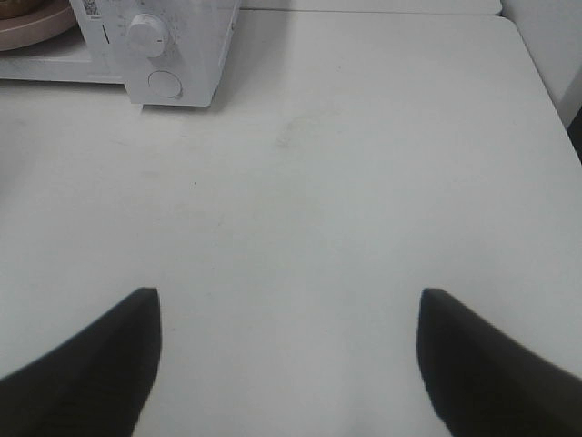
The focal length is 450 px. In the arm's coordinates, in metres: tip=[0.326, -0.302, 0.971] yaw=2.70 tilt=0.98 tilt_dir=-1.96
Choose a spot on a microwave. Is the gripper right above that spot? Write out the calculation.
Microwave: at (165, 49)
Going straight down, the gripper lands: below the image
Gap right in the image ≈ -0.132 m
Gap up in the image ≈ 0.343 m
Image right, in the arm's axes = (cos(yaw), sin(yaw)) = (cos(2.70), sin(2.70)) = (-0.904, 0.427)
Image up, in the arm's axes = (-sin(yaw), cos(yaw)) = (-0.427, -0.904)
Move = gap right · image right + gap up · image up = -0.132 · (-0.904, 0.427) + 0.343 · (-0.427, -0.904) = (-0.027, -0.366) m
New position = tip + move = (0.326, -0.302) + (-0.027, -0.366) = (0.299, -0.668) m
Distance to move = √((-0.027)² + (-0.366)²) = 0.367 m
Lined up (within 0.02 m)? 0.367 ≥ 0.02, so no
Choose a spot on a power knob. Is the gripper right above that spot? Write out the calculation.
Power knob: at (148, 35)
Going straight down, the gripper lands: below the image
Gap right in the image ≈ -0.140 m
Gap up in the image ≈ 0.333 m
Image right, in the arm's axes = (cos(yaw), sin(yaw)) = (cos(2.70), sin(2.70)) = (-0.904, 0.427)
Image up, in the arm's axes = (-sin(yaw), cos(yaw)) = (-0.427, -0.904)
Move = gap right · image right + gap up · image up = -0.140 · (-0.904, 0.427) + 0.333 · (-0.427, -0.904) = (-0.016, -0.361) m
New position = tip + move = (0.326, -0.302) + (-0.016, -0.361) = (0.310, -0.663) m
Distance to move = √((-0.016)² + (-0.361)²) = 0.361 m
Lined up (within 0.02 m)? 0.361 ≥ 0.02, so no
